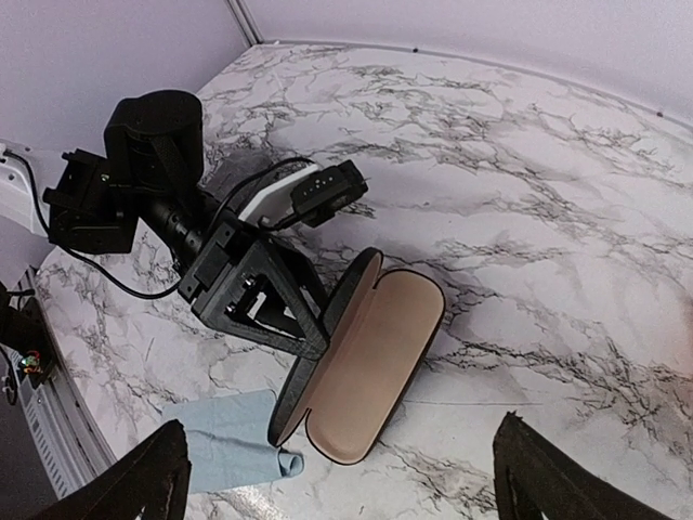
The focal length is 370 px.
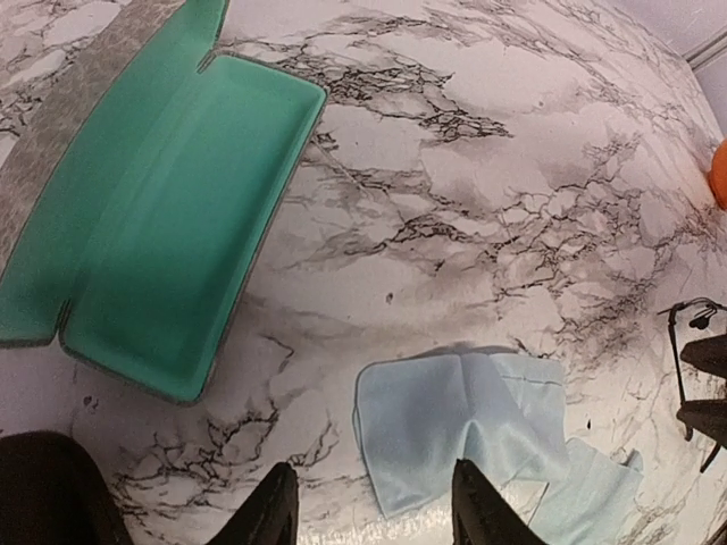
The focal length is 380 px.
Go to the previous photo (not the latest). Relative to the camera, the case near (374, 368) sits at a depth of 0.265m.
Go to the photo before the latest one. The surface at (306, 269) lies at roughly 0.300m from the camera.
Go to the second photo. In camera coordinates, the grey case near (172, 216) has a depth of 0.154m.
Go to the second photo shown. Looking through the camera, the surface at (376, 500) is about 0.155m away.
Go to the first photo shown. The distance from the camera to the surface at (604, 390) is 0.229m.
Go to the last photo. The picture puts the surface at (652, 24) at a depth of 0.439m.
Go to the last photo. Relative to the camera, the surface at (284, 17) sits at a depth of 0.200m.
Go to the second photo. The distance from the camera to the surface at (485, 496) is 0.071m.
